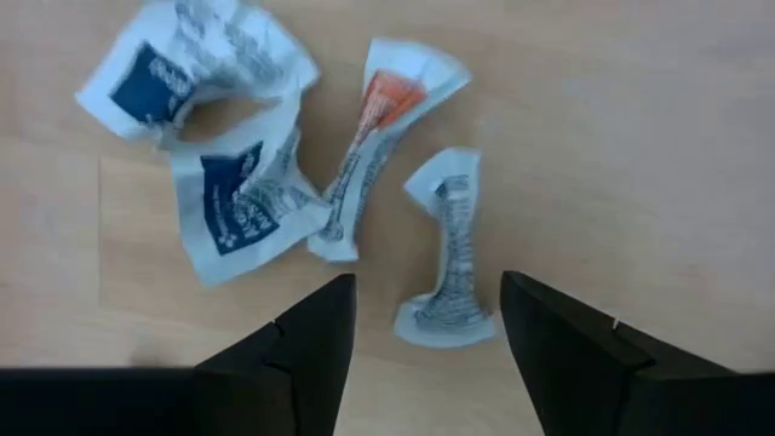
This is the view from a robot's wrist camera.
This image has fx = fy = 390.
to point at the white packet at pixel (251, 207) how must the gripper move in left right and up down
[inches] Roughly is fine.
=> left: 2, then up: 1
